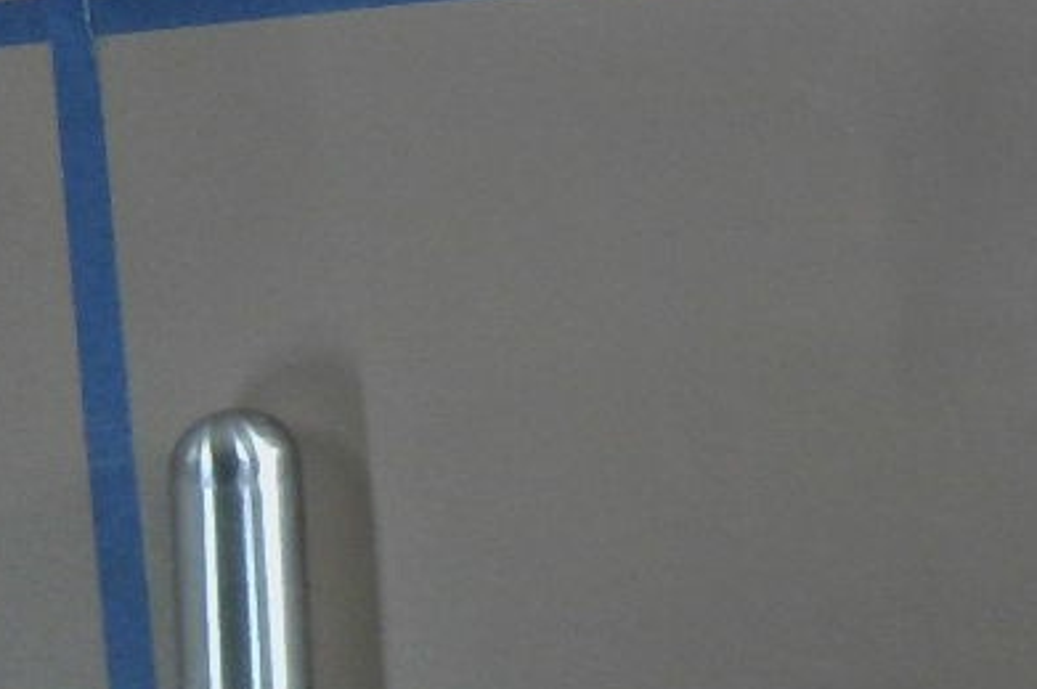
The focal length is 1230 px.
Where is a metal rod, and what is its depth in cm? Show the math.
Location: (234, 465)
Opposite edges: (182, 636), (306, 631)
Span in pixels = sqrt((306 - 182)^2 + (636 - 631)^2) = 124 px
Physical span ≈ 2.3 cm
Depth = focal length * physical span / span in pixels = 1230 * 2.3 / 124 = 22.8 cm
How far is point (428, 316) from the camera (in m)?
0.23
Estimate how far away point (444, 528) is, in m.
0.23
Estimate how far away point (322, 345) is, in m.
0.23
